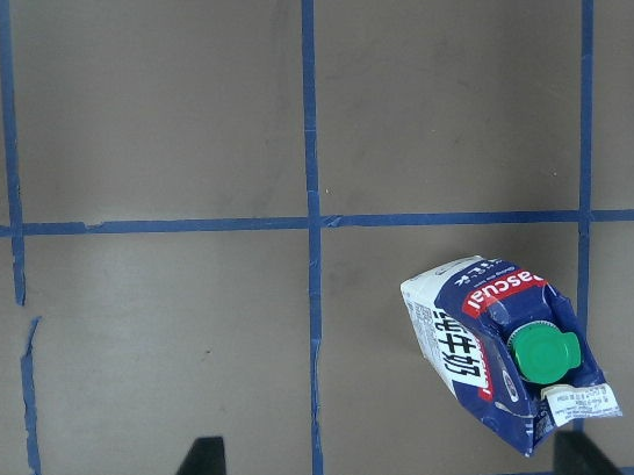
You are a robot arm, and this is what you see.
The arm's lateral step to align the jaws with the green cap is 3.7 inches right.
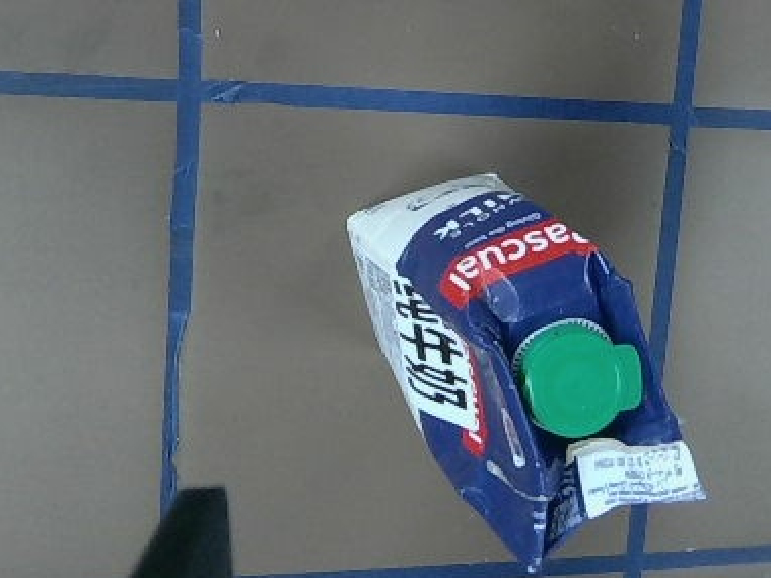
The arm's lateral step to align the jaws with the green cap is 1.1 inches right.
